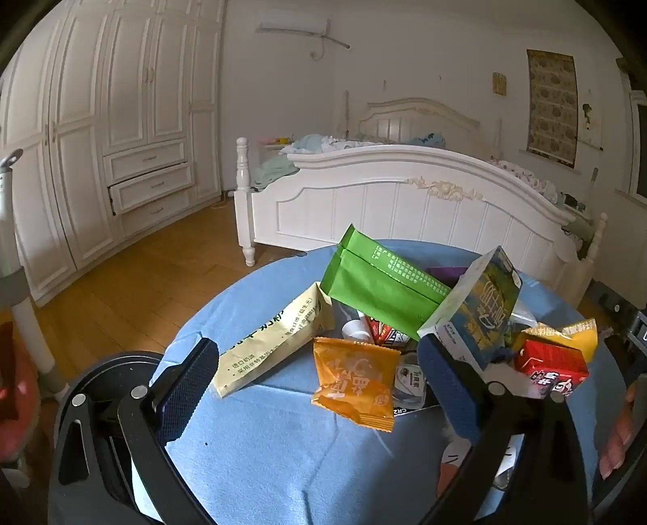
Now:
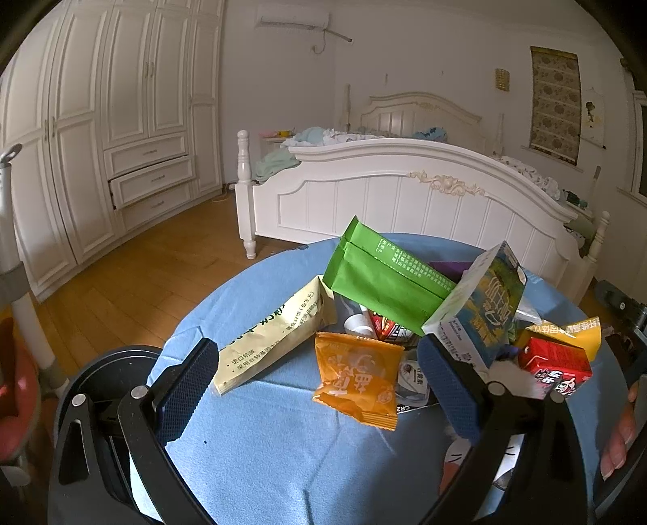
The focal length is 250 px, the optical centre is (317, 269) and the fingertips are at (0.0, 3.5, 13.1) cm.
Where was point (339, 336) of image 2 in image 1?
[337, 341]
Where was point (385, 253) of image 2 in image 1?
[381, 260]
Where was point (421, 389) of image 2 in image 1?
[418, 392]
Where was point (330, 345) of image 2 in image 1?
[328, 350]
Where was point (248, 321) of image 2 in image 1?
[248, 327]
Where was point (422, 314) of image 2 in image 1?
[418, 319]
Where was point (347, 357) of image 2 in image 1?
[345, 361]
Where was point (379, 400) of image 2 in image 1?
[376, 402]
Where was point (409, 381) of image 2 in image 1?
[405, 384]
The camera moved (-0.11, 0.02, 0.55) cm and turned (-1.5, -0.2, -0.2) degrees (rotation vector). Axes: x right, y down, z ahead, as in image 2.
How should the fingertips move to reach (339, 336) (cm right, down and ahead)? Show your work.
Match in image 1: (337, 341)
Lens distortion: small
Corrected for the turn = (337, 341) rotated by (1.5, 0.2, 0.2) degrees = (337, 334)
Parallax in x = 337 − 339 = -2 px, too small to triangulate
Estimated depth ≈ 18.4 cm
Right of the camera ≈ 1.7 cm
Down from the camera ≈ 5.1 cm
From the fingertips = (right, down, depth) − fingertips = (1.7, 5.1, 18.4) − (0.0, 3.5, 13.1) = (1.7, 1.6, 5.3) cm
Between the fingers? no
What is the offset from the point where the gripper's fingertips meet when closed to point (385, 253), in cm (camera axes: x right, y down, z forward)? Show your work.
Match in image 1: (381, 260)
Lens distortion: small
Corrected for the turn = (381, 260) rotated by (1.5, 0.2, 0.2) degrees = (382, 254)
Parallax in x = 382 − 385 = -3 px, too small to triangulate
Estimated depth ≈ 18.8 cm
Right of the camera ≈ 5.3 cm
Down from the camera ≈ -1.3 cm
From the fingertips = (right, down, depth) − fingertips = (5.3, -1.3, 18.8) − (0.0, 3.5, 13.1) = (5.3, -4.8, 5.7) cm
Between the fingers? no
